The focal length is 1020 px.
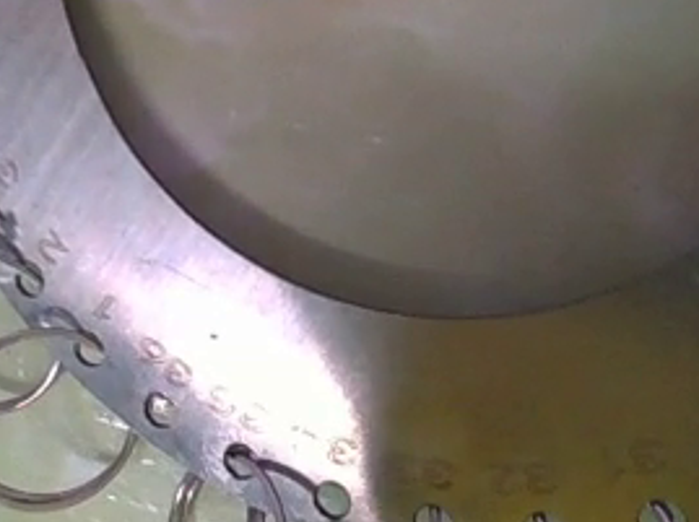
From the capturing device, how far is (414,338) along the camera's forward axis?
0.357ft

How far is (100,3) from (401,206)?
43 millimetres

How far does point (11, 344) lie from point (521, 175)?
2.71 inches

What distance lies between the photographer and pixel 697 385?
0.327 ft

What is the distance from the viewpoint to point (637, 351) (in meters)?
0.101

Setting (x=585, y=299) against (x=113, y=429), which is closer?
(x=585, y=299)

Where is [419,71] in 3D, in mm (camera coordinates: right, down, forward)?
(7, -20, 106)

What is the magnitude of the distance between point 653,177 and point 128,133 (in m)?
0.059

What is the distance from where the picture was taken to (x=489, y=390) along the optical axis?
107mm

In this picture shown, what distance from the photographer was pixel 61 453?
0.130 m

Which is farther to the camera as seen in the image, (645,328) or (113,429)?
(113,429)

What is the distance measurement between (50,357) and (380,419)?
4.5 centimetres

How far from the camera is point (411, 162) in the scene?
0.108 metres

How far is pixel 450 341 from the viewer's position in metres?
0.108

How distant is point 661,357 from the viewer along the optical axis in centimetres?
10.1

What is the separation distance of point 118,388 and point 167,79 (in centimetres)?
3.7

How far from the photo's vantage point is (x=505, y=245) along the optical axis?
107 mm

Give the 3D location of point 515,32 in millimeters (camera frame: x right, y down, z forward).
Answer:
(17, -23, 102)

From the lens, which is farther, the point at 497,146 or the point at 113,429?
the point at 113,429

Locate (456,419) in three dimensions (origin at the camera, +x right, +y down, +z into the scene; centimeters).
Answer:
(1.1, 1.6, 10.9)

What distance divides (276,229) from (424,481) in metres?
0.032
